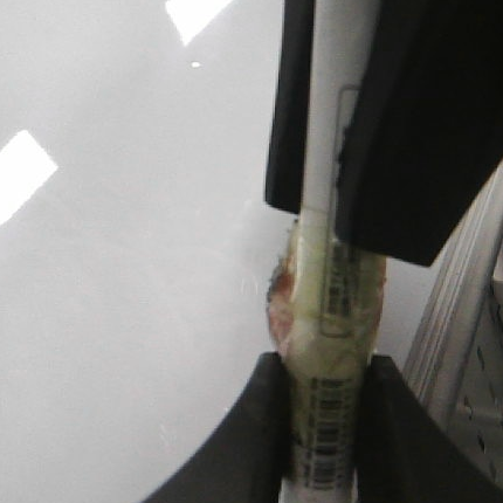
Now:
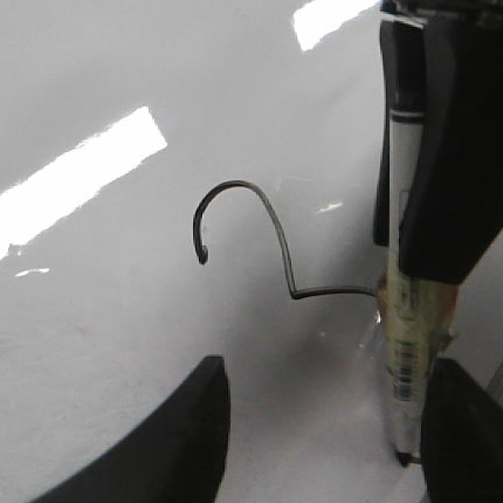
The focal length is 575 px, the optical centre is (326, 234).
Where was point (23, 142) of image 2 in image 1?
out of view
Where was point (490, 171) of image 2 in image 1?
moved
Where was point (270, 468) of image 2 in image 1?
out of view
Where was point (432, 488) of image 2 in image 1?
on the gripper
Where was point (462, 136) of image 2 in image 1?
moved
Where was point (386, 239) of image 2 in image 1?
moved
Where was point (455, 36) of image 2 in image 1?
moved
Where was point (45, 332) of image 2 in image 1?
out of view
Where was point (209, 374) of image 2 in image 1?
on the gripper
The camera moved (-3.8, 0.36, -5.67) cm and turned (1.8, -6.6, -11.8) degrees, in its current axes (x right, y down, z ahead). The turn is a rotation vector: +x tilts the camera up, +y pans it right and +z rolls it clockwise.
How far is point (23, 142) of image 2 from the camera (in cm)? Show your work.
In image 1: out of view, so can't triangulate
Depth ≈ 21.7 cm
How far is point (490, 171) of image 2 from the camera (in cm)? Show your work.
In image 1: it moved, so can't triangulate
Depth ≈ 15.4 cm
